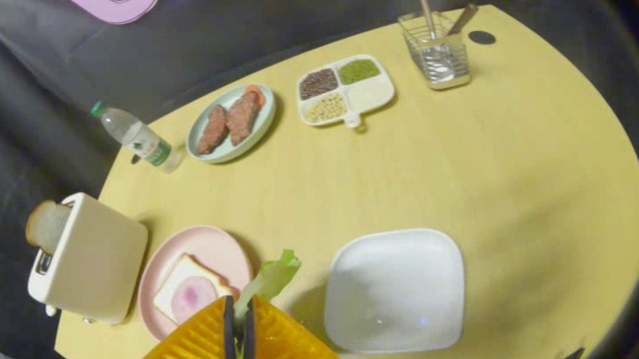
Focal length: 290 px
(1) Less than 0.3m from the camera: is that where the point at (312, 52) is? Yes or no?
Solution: No
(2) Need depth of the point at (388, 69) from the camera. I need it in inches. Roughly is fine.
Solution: 20in
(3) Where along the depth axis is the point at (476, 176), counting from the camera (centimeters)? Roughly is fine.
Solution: 33cm
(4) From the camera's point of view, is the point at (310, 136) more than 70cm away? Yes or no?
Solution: No
